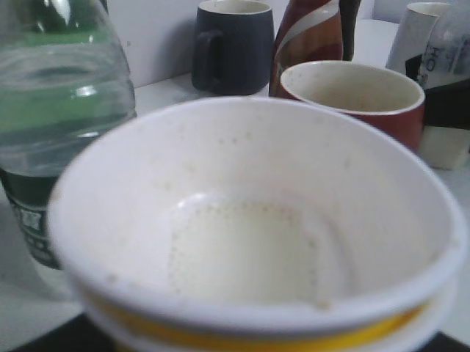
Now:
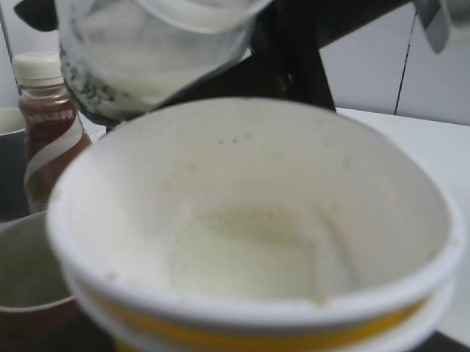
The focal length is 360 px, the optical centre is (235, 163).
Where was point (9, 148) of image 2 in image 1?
[246, 28]
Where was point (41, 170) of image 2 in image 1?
[298, 37]
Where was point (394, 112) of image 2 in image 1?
out of view
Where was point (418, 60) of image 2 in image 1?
out of view
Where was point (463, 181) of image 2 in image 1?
out of view
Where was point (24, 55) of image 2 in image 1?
out of view
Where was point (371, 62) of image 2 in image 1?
out of view
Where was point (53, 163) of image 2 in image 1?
[312, 31]
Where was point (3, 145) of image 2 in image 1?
[242, 24]
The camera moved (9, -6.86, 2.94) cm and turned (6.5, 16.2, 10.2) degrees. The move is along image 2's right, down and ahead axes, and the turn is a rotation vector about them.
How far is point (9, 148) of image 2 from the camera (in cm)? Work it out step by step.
Match in image 1: (246, 28)
Lens distortion: small
Corrected for the turn = (246, 28) rotated by (-6.5, -16.2, -10.2) degrees = (123, 78)
Disparity in x = 123 - 9 = 114 px
Pixels from centre = 123 - 235 = -112 px
Depth = (focal length * move right - pixels from centre * move ahead) / disparity = (360 * 9 - (-112) * 2.94) / 114 = (3240 - (-329.28)) / 114 = 3569.28 / 114 = 31.3 cm
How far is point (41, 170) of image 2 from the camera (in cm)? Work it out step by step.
Match in image 1: (298, 37)
Lens distortion: small
Corrected for the turn = (298, 37) rotated by (-6.5, -16.2, -10.2) degrees = (176, 82)
Disparity in x = 176 - 41 = 135 px
Pixels from centre = 176 - 235 = -59 px
Depth = (focal length * move right - pixels from centre * move ahead) / disparity = (360 * 9 - (-59) * 2.94) / 135 = (3240 - (-173.46)) / 135 = 3413.46 / 135 = 25.3 cm
